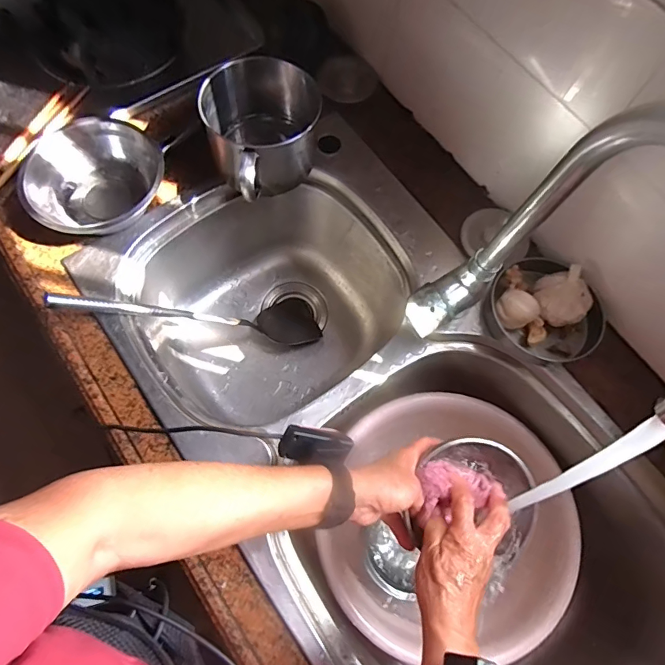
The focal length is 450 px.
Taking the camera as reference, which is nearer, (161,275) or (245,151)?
(245,151)

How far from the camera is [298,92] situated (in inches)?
20.85

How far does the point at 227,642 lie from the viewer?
1.324 feet

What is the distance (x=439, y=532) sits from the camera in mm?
405

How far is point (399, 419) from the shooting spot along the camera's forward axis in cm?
58.2

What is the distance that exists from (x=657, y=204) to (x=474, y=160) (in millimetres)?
223

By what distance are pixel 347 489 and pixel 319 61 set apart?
57.9 cm

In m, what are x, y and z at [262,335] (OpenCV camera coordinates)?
(-0.112, 0.006, 0.702)

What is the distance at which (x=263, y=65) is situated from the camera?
516mm

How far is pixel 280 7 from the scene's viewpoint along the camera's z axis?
2.155 feet

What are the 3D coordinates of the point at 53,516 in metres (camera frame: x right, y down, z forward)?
(-0.162, 0.107, 0.242)

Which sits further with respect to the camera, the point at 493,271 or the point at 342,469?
the point at 493,271

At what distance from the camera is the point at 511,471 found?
0.47 metres

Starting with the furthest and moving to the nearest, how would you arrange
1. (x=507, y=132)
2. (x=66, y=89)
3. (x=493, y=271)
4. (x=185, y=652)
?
(x=66, y=89)
(x=507, y=132)
(x=493, y=271)
(x=185, y=652)

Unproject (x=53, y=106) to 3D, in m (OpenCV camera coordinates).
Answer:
(-0.370, -0.297, 0.593)

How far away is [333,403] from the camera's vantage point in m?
0.52

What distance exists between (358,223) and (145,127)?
317 millimetres

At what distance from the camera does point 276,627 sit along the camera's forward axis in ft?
1.36

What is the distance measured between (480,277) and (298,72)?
299 mm

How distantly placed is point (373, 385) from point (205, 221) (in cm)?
31.2

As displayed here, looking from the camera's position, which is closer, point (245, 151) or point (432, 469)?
point (432, 469)

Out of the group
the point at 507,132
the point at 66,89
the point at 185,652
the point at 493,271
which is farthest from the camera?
the point at 66,89
